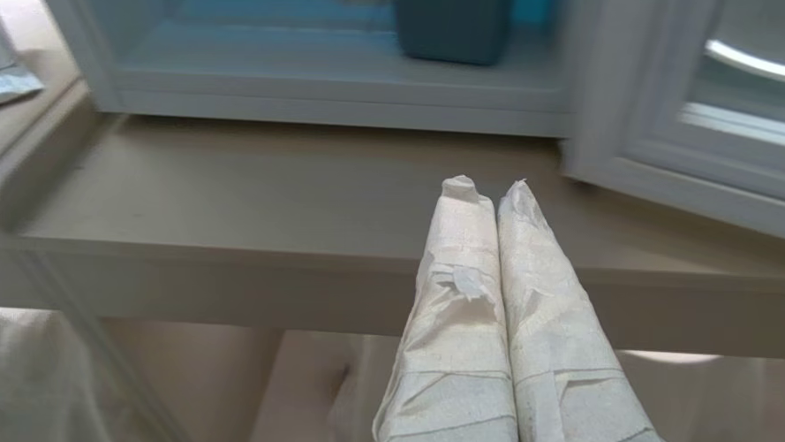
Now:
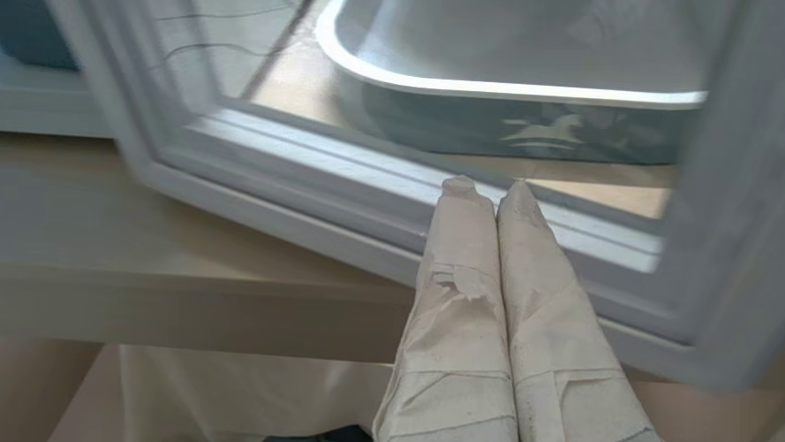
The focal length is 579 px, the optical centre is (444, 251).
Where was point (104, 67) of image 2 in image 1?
[629, 62]
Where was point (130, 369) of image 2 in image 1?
[370, 367]
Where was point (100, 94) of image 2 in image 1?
[599, 89]
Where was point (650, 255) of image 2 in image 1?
out of view
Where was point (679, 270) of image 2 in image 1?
out of view
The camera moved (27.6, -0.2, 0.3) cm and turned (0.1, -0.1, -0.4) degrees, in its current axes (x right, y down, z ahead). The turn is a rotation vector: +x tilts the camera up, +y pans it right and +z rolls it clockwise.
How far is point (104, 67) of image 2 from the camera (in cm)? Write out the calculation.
Same point in image 1: (629, 62)
Lens distortion: small
Without the rotation = (629, 62) rotated by (-0.1, 0.1, 0.4) degrees = (631, 64)
Parallax in x = 631 − 104 = 527 px
Pixels from centre = 631 − 444 = 187 px
Depth = (focal length × move right − pixels from centre × move ahead) ÷ parallax = (579 × 27.6 − 187 × 0.3) ÷ 527 = (15980.4 − 56.1) ÷ 527 = 15924.3 ÷ 527 = 30.2 cm
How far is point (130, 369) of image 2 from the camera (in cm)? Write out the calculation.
Same point in image 1: (370, 367)
Lens distortion: small
Without the rotation = (370, 367) rotated by (-0.1, 0.1, 0.4) degrees = (370, 368)
Parallax in x = 370 − 130 = 240 px
Pixels from centre = 370 − 444 = -74 px
Depth = (focal length × move right − pixels from centre × move ahead) ÷ parallax = (579 × 27.6 − (-74) × 0.3) ÷ 240 = (15980.4 − (-22.2)) ÷ 240 = 16002.6 ÷ 240 = 66.7 cm
